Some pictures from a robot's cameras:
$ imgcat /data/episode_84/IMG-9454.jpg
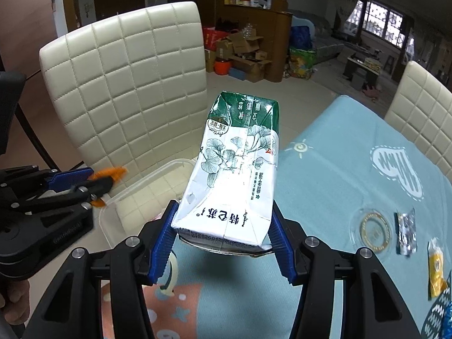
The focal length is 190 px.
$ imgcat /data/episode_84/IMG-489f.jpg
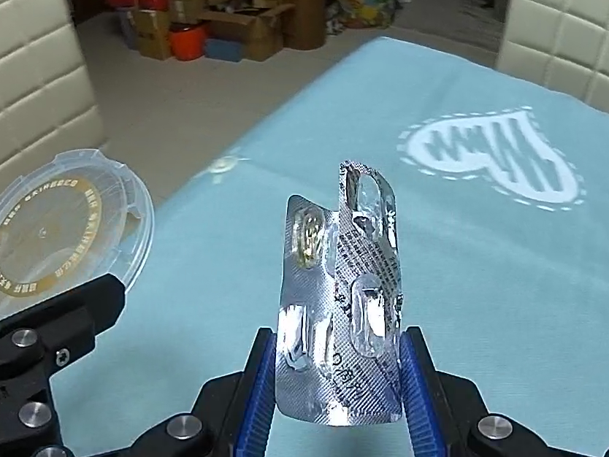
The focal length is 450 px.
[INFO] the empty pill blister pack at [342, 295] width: 3cm.
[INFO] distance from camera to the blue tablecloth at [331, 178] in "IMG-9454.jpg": 25cm.
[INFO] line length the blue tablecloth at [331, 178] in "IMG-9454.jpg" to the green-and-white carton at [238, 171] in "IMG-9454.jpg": 21cm.
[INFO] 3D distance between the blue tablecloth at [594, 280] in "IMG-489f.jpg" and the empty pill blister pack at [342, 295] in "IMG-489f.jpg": 25cm.
